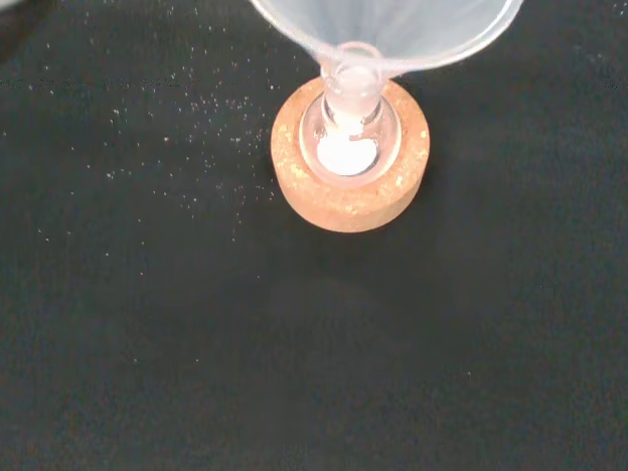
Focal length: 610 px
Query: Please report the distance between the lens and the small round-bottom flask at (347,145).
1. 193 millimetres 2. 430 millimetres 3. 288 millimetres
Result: 3
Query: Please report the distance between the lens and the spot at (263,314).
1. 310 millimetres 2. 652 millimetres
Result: 1
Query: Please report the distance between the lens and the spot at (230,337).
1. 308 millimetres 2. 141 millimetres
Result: 1
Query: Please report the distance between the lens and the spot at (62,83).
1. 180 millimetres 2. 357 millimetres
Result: 2
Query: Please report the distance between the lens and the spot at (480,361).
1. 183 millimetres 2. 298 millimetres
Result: 2
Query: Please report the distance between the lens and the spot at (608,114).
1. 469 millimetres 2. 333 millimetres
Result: 2
